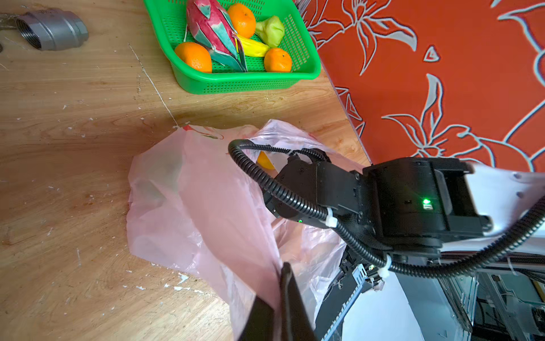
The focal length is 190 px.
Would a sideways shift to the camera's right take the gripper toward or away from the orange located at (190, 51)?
away from

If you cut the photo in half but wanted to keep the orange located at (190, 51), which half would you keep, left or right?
left

